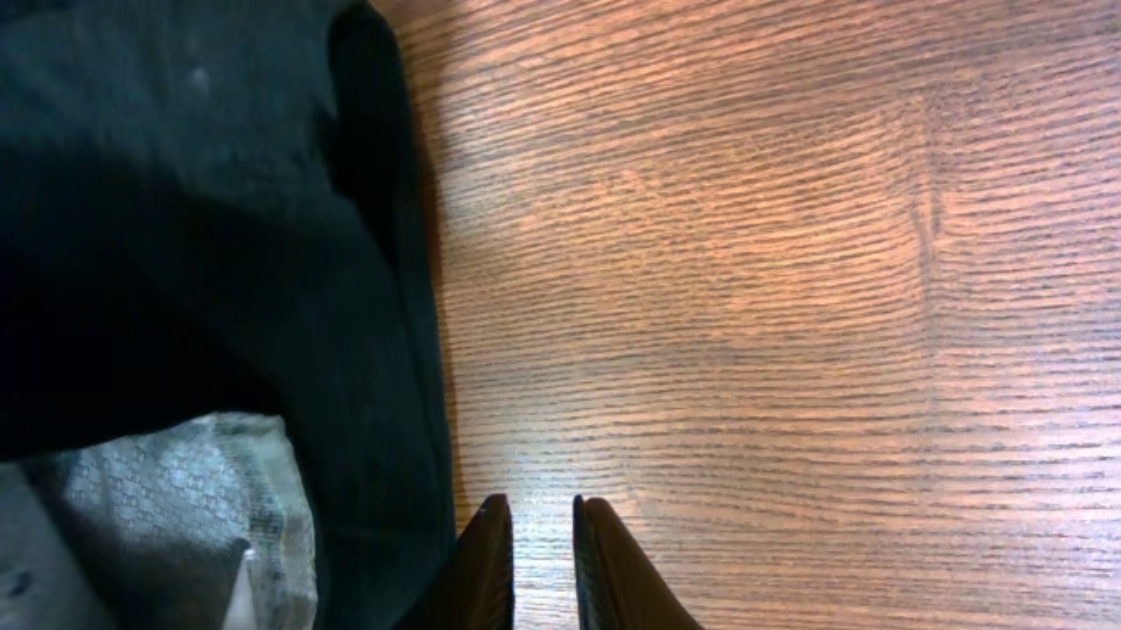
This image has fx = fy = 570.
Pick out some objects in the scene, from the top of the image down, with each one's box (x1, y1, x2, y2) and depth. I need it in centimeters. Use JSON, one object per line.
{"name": "black cloth", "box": [0, 0, 454, 628], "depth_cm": 17.4}
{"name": "gray cloth", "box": [30, 413, 317, 630], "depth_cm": 21.7}

